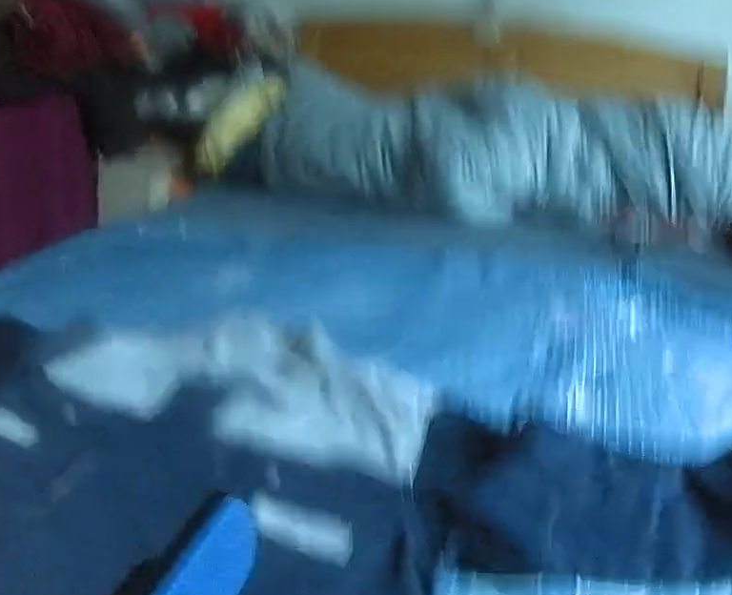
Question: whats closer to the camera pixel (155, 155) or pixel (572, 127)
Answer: Pixel (572, 127).

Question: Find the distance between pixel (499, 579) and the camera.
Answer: 1.2 ft.

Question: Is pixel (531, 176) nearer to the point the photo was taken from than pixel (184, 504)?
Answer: No.

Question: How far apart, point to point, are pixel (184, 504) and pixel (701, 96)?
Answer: 6.2 ft.

